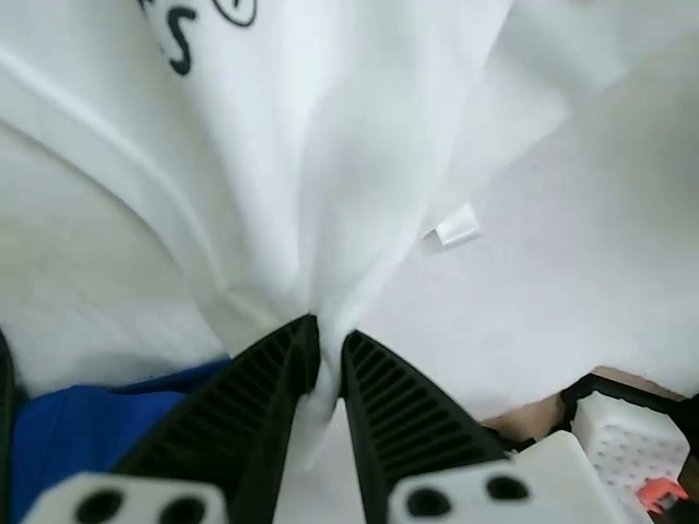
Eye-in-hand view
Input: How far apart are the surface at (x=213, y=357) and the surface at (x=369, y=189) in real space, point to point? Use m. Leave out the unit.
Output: 0.090
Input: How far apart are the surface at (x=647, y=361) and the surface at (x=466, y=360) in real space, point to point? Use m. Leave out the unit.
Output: 0.082
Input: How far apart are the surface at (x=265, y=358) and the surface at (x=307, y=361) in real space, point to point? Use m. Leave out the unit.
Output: 0.014
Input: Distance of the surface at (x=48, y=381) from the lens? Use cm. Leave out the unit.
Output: 18.4
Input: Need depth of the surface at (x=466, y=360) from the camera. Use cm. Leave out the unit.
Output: 20.3
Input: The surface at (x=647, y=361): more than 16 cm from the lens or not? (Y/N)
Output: Y
